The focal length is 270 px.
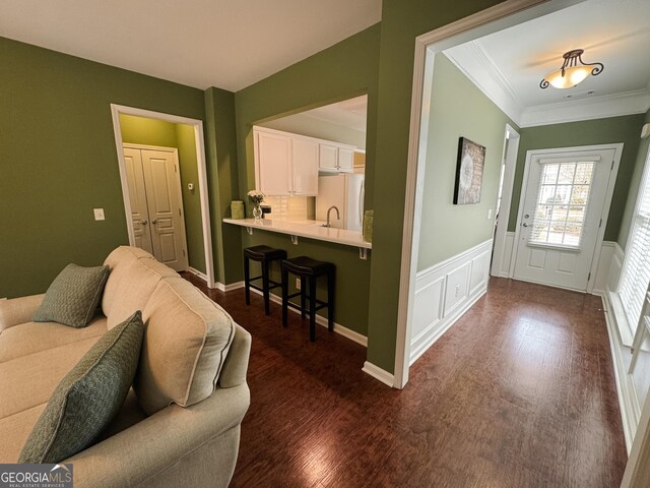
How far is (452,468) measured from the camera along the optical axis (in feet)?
4.55

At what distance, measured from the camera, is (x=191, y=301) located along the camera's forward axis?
1.12 m

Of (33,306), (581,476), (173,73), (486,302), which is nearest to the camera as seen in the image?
(581,476)

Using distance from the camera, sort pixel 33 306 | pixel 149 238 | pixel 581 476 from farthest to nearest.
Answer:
1. pixel 149 238
2. pixel 33 306
3. pixel 581 476

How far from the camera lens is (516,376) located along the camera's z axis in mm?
2076

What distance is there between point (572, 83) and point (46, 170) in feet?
16.0

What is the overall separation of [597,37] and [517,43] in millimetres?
563

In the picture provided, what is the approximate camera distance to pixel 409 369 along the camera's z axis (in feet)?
7.08

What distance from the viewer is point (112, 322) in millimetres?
1558

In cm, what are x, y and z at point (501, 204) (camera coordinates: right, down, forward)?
(290, -64, 437)

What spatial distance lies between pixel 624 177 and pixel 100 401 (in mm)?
5392

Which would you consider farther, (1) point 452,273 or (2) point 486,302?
(2) point 486,302

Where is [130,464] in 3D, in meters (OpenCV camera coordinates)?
(-0.58, 0.66, 0.79)

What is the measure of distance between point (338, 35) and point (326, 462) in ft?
9.68

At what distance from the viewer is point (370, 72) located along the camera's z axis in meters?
2.09

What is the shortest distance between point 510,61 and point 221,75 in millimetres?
2933

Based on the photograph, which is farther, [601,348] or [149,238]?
[149,238]

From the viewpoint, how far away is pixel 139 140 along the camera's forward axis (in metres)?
3.90

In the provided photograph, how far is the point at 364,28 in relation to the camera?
2.06 m

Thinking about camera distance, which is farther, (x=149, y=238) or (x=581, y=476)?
(x=149, y=238)

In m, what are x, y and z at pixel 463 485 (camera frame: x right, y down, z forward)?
(0.68, 1.19, 1.31)

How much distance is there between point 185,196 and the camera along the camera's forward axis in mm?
4344

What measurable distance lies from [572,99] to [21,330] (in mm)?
5963
